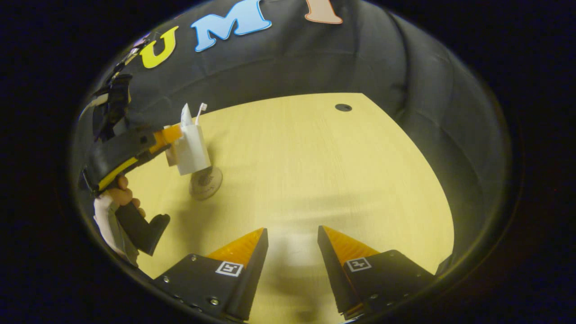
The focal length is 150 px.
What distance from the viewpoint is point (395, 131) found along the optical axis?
31.7cm

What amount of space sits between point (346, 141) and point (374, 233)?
23.9cm

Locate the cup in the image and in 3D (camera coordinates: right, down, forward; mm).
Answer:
(191,150), at (-183, -56, 250)

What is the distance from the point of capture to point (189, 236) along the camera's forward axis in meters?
0.235

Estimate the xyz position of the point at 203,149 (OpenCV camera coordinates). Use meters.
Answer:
(-0.166, -0.062, 0.271)

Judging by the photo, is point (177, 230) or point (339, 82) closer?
point (177, 230)

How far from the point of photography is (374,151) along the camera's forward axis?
0.953ft

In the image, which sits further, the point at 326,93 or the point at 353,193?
the point at 326,93

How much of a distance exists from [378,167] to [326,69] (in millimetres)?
471

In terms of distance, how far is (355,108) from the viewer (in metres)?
0.402

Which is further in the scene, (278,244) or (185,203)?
(185,203)

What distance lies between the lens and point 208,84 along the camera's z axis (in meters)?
0.495

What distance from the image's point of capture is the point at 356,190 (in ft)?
0.811

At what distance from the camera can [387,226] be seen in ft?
0.644

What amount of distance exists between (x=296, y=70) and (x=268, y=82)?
124mm

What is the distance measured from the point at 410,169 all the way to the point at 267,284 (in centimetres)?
38.2

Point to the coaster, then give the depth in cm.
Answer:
[206,182], 31.0 cm

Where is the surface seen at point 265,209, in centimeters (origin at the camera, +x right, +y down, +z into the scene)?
(-3.2, 6.7, 25.5)

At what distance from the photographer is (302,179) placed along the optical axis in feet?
0.922
